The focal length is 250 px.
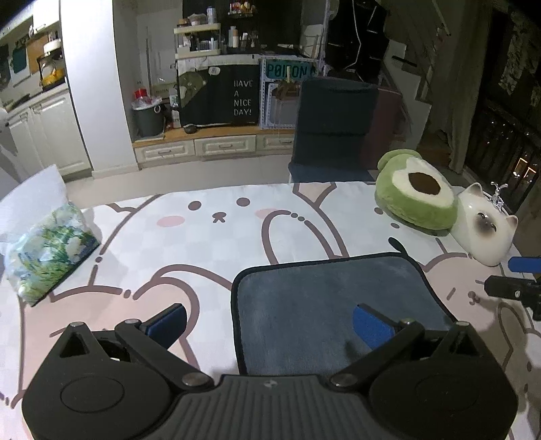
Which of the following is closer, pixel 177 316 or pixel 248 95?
pixel 177 316

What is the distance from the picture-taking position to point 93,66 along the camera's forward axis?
1068 millimetres

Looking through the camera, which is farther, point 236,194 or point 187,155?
point 187,155

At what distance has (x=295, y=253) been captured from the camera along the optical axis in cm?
37.4

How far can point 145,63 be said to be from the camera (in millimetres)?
1482

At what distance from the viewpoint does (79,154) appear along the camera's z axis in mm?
1566

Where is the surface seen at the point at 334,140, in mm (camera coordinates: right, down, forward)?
(299, -493, 1070)

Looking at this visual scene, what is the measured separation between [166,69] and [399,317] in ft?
7.608

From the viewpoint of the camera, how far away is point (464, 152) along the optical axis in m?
2.059

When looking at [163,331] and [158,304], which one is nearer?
[163,331]

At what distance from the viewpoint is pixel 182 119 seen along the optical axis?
169.4cm

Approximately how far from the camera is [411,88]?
1.584m

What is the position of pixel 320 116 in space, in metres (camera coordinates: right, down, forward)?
(0.213, -0.551, 0.951)

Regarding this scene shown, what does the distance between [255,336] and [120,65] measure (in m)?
1.940

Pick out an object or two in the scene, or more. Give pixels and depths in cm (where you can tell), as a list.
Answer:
- tissue pack (47, 250)
- dark chair (334, 128): 101.6 cm
- white ceramic cat (483, 232): 35.3 cm
- green avocado plush (417, 198): 38.0 cm
- grey-blue towel (324, 301): 31.3 cm

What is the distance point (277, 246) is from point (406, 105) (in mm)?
2181

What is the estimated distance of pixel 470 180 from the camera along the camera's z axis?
2.109 m

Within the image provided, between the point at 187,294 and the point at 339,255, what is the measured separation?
0.228 m
